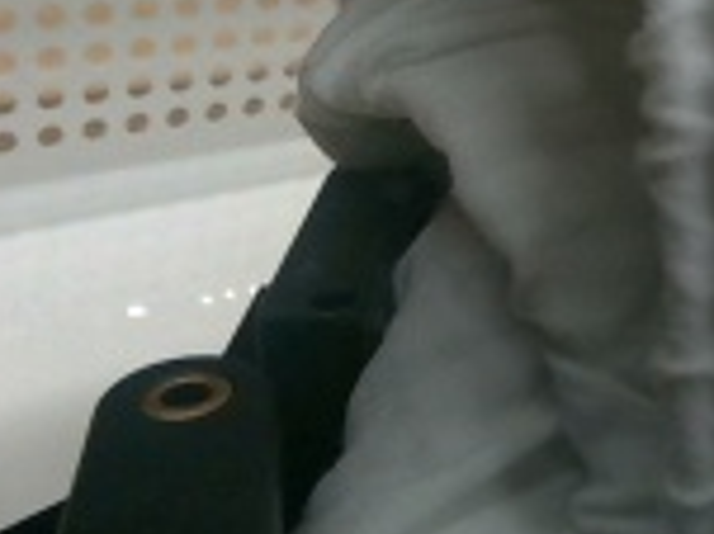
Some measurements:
**Find the real distance, not the image one, between the surface at (489, 508) and the surface at (262, 262).**
Somewhere around 30.5 cm.

**Seen from the camera, which is farther off, the surface at (262, 262) or the surface at (560, 337)?**
The surface at (262, 262) is the more distant one.

**Which has the larger distance to the camera, the surface at (219, 526) or the surface at (2, 219)?**
The surface at (2, 219) sits farther back.

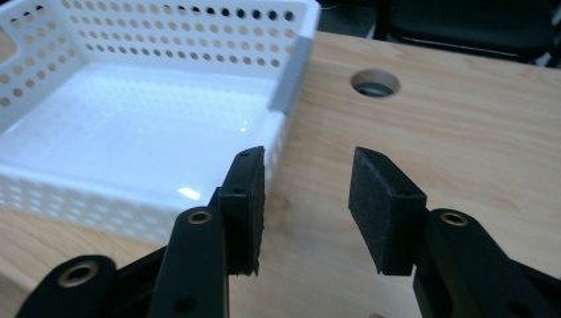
**Find the real distance, not the image one, between the surface at (196, 215) and the surface at (417, 158).**
Somewhere around 20.5 cm.

**Seen from the camera, which is farther off, the surface at (196, 215) or the surface at (152, 239)?**
The surface at (152, 239) is the more distant one.

**Which has the larger distance to the camera, the surface at (316, 56) or the surface at (445, 16)?**
The surface at (445, 16) sits farther back.

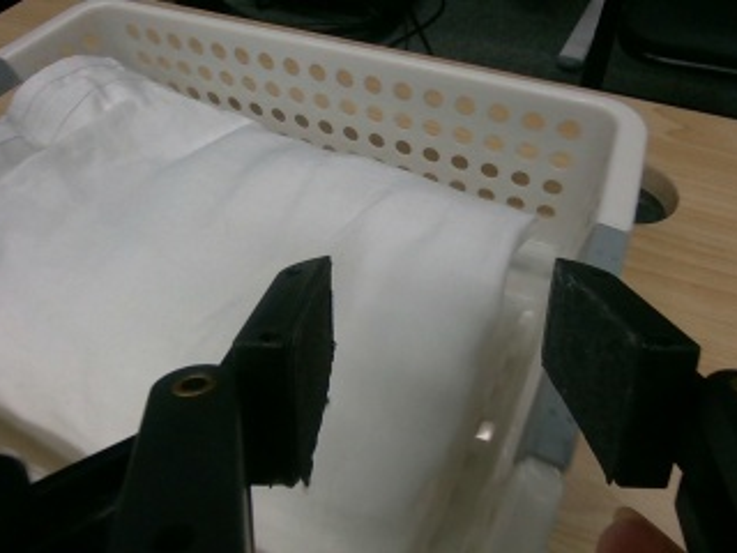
**Find the real distance, not the image one, between the surface at (254, 231) and the surface at (546, 61).**
Somewhere around 146.0 cm.

**Seen from the camera, which is farther off, the surface at (231, 74) or the surface at (546, 61)?**
The surface at (546, 61) is the more distant one.

**Which has the larger distance to the camera, the surface at (664, 176) or the surface at (190, 279)?**
The surface at (664, 176) sits farther back.

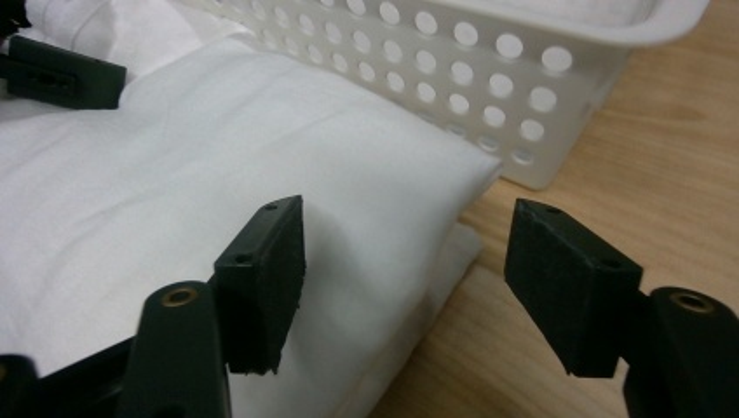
**Find the real distance, not the image one, between the surface at (56, 138) and the surface at (290, 154).**
Somewhere around 14.2 cm.

**Seen from the camera, which is farther off, the surface at (277, 75) or the surface at (342, 363)?**
The surface at (277, 75) is the more distant one.

**Which has the larger distance to the camera, the surface at (290, 154) or the surface at (56, 138)?**
The surface at (56, 138) sits farther back.

